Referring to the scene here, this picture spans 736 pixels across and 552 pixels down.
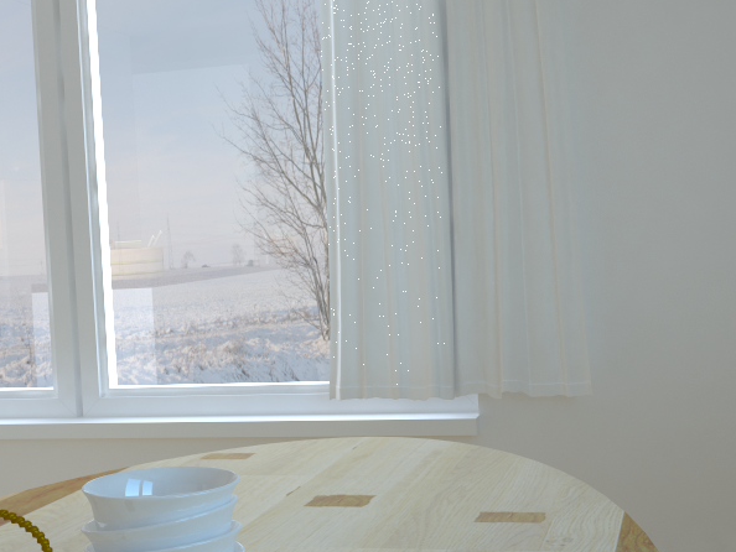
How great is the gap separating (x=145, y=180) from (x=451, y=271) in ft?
3.62

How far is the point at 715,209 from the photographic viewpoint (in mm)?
3034

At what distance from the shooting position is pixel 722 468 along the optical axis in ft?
10.1

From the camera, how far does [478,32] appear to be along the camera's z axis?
10.3 feet

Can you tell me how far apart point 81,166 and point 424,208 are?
1237mm

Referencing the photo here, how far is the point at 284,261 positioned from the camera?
138 inches

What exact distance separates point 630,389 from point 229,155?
1.45 m

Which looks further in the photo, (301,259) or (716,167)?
(301,259)

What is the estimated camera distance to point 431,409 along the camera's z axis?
337cm

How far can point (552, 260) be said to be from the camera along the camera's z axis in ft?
10.2

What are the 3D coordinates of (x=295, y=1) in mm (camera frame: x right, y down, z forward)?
(-229, -869, 3451)

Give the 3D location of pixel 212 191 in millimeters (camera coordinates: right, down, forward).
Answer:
(-503, -276, 3571)

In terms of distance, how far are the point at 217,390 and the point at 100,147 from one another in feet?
2.94

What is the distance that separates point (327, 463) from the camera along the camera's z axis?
1.87 m

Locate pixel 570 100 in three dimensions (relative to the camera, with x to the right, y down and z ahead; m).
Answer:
(0.59, -0.51, 3.13)

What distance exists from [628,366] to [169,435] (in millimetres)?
1443

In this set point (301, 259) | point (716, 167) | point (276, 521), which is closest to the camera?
point (276, 521)

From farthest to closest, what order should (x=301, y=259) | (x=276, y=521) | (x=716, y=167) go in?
(x=301, y=259) → (x=716, y=167) → (x=276, y=521)

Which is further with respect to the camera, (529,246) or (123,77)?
(123,77)

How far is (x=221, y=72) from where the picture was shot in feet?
11.6

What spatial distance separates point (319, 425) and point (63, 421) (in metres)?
0.89

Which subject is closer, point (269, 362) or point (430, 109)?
point (430, 109)

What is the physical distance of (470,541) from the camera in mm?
1365
